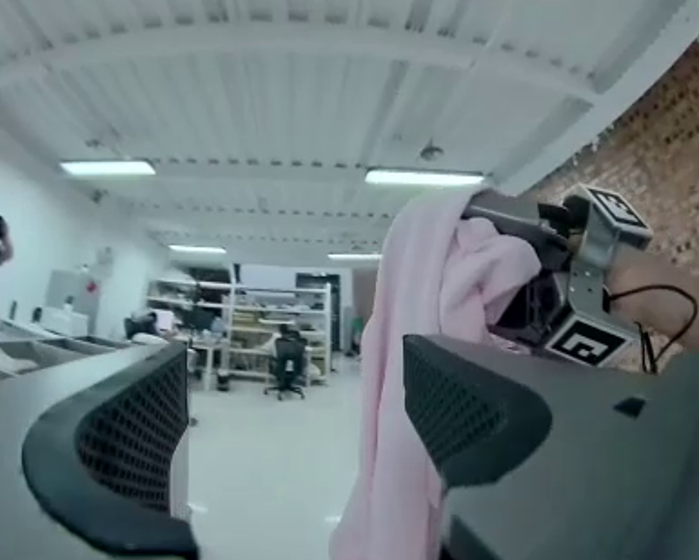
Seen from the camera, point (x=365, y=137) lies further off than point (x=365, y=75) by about 0.79 m.
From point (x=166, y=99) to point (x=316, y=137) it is 1.47 m.
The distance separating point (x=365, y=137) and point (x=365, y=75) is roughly 0.80 m.
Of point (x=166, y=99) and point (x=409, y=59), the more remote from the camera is point (x=166, y=99).
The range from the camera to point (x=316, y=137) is 2.42 m.
